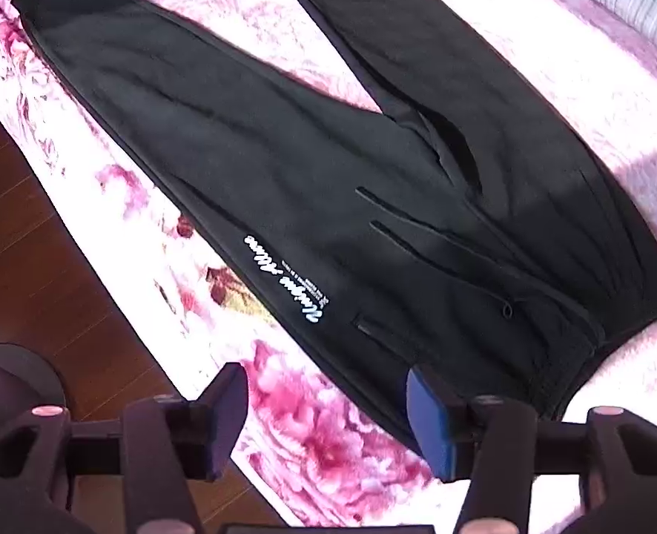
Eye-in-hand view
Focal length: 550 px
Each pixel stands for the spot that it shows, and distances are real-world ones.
Input: Can you estimate how far the point at (583, 55) is from the point at (388, 438)?
Output: I get 24.8 in.
Input: distance camera the point at (643, 35)
Output: Looks like 30.3 in.
Input: How far does the point at (86, 3) sit from the point at (431, 234)?
Output: It comes to 22.8 in.
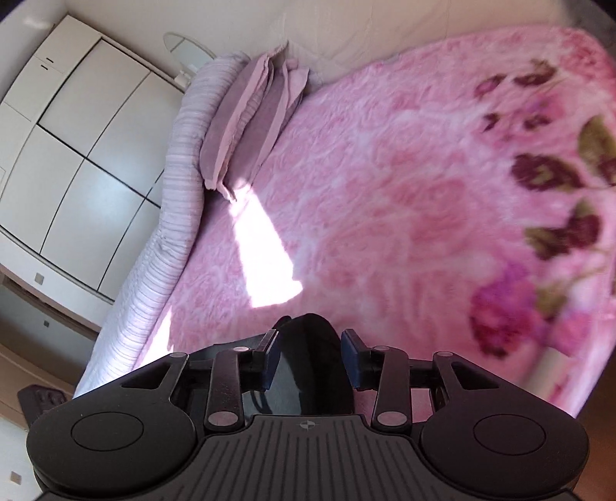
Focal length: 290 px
Input: Can you estimate how far the point at (513, 115) is from the point at (120, 265)?
Output: I get 94.7 in.
Input: distance camera the point at (61, 249)
Output: Looks like 65.0 in.
Input: How far does the point at (471, 137) sit from the point at (367, 84)?
Output: It comes to 13.9 in.
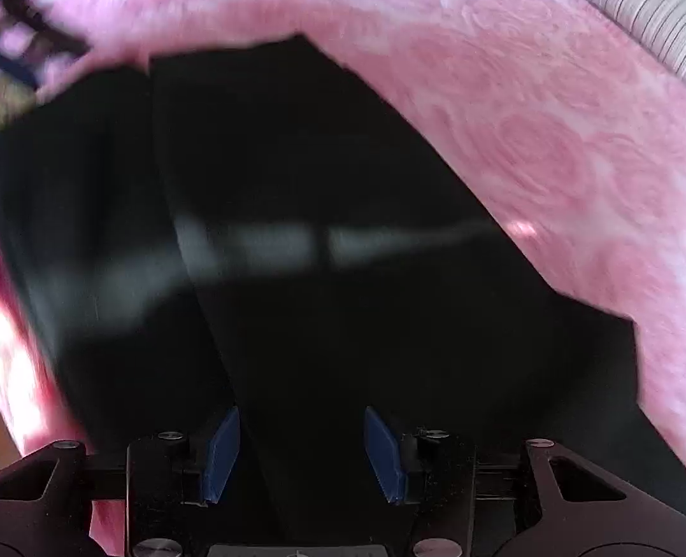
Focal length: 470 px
Input: Can you estimate how far the point at (535, 56) is from the point at (316, 160)?
Output: I get 11.0 in.
Input: distance camera the point at (587, 370)
Output: Looks like 8.3 in.
Input: How far does the point at (198, 332) sit from the point at (268, 470)?
Output: It comes to 2.4 in.
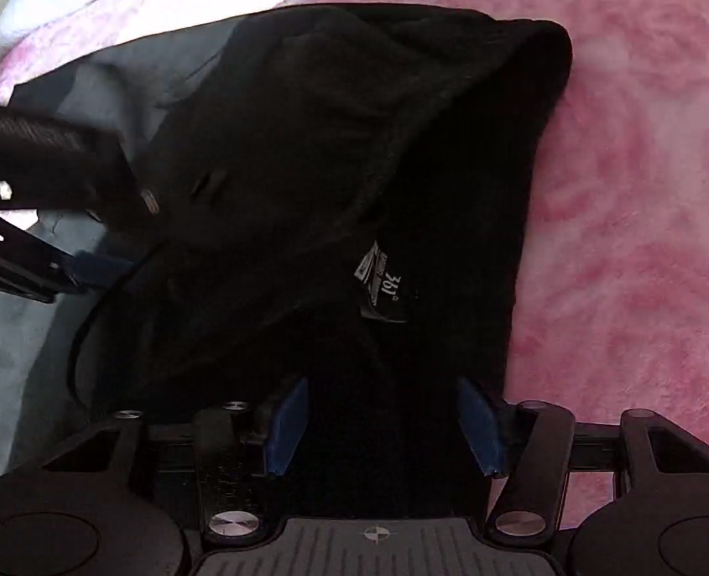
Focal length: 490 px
Input: Can you estimate how far the point at (589, 257) is from the point at (500, 130)?
Output: I get 2.5 in.
Input: distance camera the point at (500, 130)
Output: Looks like 7.0 in.
Input: How far does the point at (637, 141) sit from the point at (495, 280)?
Output: It comes to 3.2 in.
